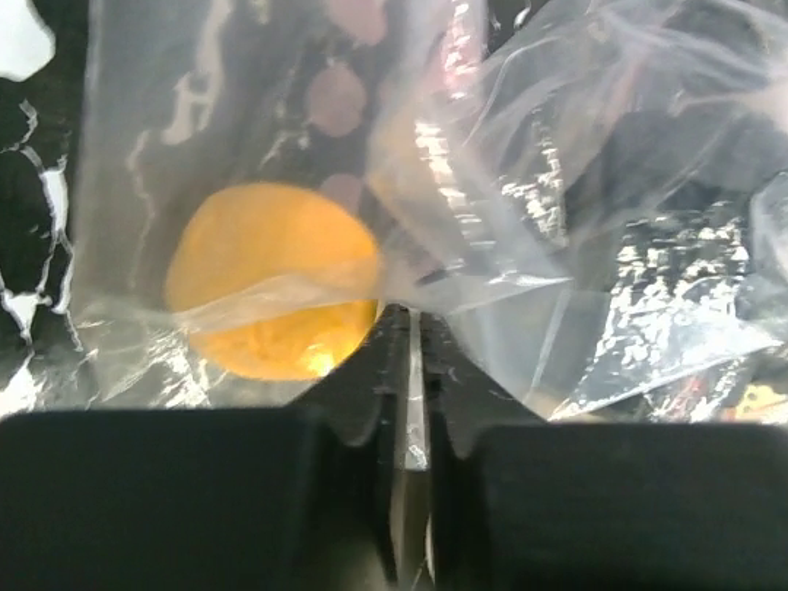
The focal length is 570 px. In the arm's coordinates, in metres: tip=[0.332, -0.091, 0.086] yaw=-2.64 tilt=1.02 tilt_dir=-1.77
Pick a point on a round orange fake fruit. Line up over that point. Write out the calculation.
Round orange fake fruit: pixel (253, 234)
Spot straight below the gripper: (350, 300)
Gap right in the image ≈ -0.015 m
Gap up in the image ≈ 0.018 m
Image right, in the arm's axes = (cos(yaw), sin(yaw)) = (cos(-2.64), sin(-2.64)) = (-0.877, -0.481)
Image up, in the arm's axes = (-sin(yaw), cos(yaw)) = (0.481, -0.877)
Move = gap right × image right + gap up × image up = -0.015 × (-0.877, -0.481) + 0.018 × (0.481, -0.877) = (0.022, -0.009) m
Goal = tip + move = (0.332, -0.091) + (0.022, -0.009) = (0.354, -0.100) m
Length of the move = √(0.022² + (-0.009)²) = 0.024 m
Lined up already (within 0.02 m)? 0.024 ≥ 0.02, so no
